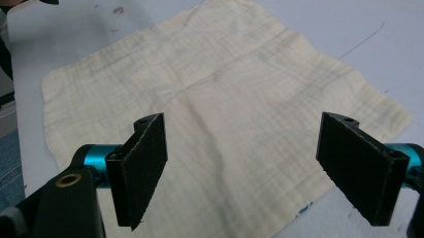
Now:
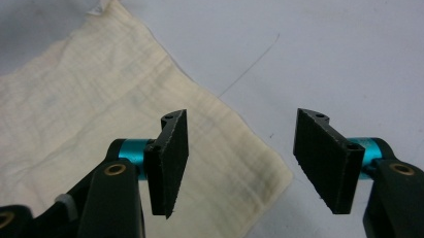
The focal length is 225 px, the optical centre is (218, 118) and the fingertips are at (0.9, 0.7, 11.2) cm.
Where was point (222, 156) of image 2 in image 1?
[347, 98]
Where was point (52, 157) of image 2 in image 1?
[195, 86]
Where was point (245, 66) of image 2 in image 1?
[355, 41]
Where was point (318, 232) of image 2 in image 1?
out of view
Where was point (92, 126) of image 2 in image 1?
[228, 68]
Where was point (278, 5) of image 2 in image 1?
[379, 2]
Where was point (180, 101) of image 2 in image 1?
[303, 59]
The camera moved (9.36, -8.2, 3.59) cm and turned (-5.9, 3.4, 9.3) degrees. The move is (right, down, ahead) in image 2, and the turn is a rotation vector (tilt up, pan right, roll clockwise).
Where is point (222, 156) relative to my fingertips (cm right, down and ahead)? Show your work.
In image 1: (347, 98)
Lens distortion: small
Corrected for the turn = (347, 98) rotated by (5.9, -3.4, -9.3) degrees = (325, 56)
Shift in x = 325 − 222 = 103 px
Pixels from centre = 325 − 218 = 107 px
Depth = (focal length × move right − pixels from centre × move ahead) ÷ shift = (225 × 9.36 − 107 × 3.59) ÷ 103 = (2106 − 384.13) ÷ 103 = 1721.87 ÷ 103 = 16.7 cm
Right of the camera = (x − centre x) × depth ÷ focal length = (222 − 218) × 16.7 ÷ 225 = 0.3 cm
Down from the camera = (y − centre y) × depth ÷ focal length = (156 − 118) × 16.7 ÷ 225 = 2.8 cm
Offset = (right, down, depth) − fingertips = (0.3, 2.8, 16.7) − (0.9, 0.7, 11.2) = (-0.6, 2.1, 5.5) cm
If I closed now, would that point be between the fingertips? no
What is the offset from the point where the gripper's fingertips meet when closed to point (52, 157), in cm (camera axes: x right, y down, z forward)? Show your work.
In image 1: (195, 86)
Lens distortion: small
Corrected for the turn = (195, 86) rotated by (5.9, -3.4, -9.3) degrees = (174, 67)
Shift in x = 174 − 52 = 122 px
Pixels from centre = 174 − 218 = -44 px
Depth = (focal length × move right − pixels from centre × move ahead) ÷ shift = (225 × 9.36 − (-44) × 3.59) ÷ 122 = (2106 − (-157.96)) ÷ 122 = 2263.96 ÷ 122 = 18.6 cm
Right of the camera ≈ -13.9 cm
Down from the camera ≈ 3.3 cm
Offset = (right, down, depth) − fingertips = (-13.9, 3.3, 18.6) − (0.9, 0.7, 11.2) = (-14.8, 2.6, 7.4) cm
If I closed now, would that point be between the fingertips? no
